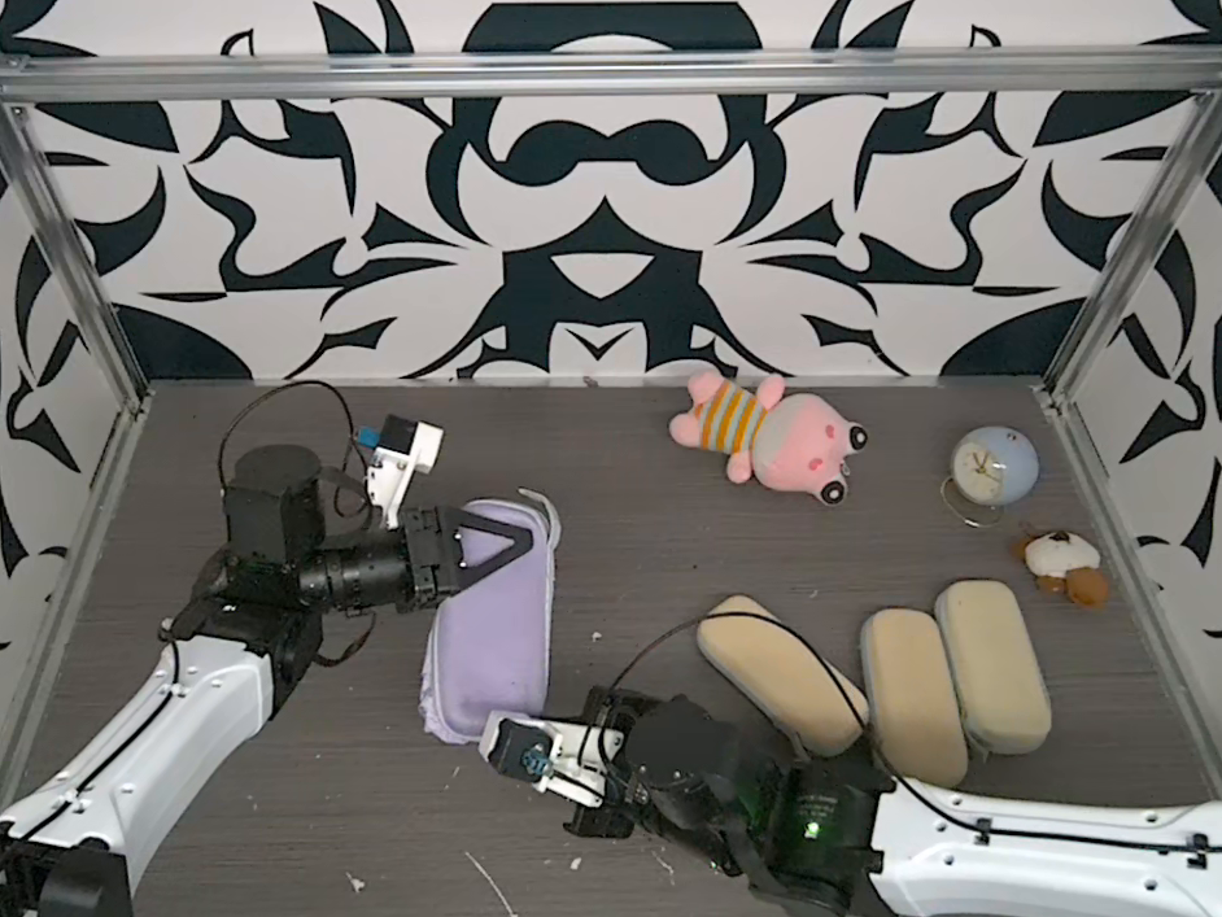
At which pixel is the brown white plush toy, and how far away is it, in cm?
(1064, 562), 103.6 cm
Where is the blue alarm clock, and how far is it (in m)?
(995, 467), 1.051 m
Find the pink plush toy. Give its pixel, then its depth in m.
(784, 440), 1.094 m
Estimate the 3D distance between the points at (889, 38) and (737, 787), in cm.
74.8
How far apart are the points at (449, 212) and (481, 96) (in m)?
0.141
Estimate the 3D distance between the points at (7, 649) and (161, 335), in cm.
40.9
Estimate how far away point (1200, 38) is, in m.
0.936
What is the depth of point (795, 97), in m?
0.997
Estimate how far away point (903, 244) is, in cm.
113.2
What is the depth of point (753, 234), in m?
1.114
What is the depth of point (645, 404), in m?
1.256
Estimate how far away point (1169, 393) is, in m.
1.070
